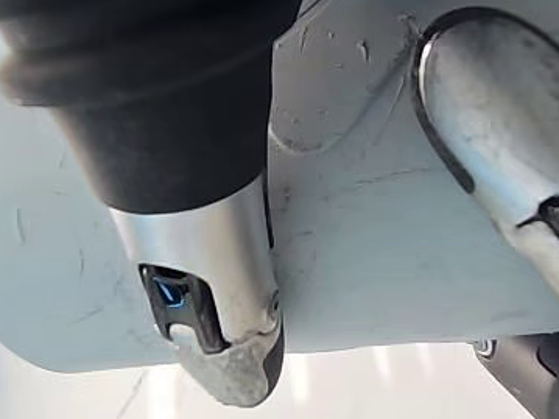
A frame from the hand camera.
The depth at point (442, 64) is 0.072 m.
From the viewpoint of this photo, point (281, 278) is 0.089 m away.
In this image, the depth of point (483, 119) is roughly 0.070 m.
The camera is separated from point (477, 332) by 0.097 m.
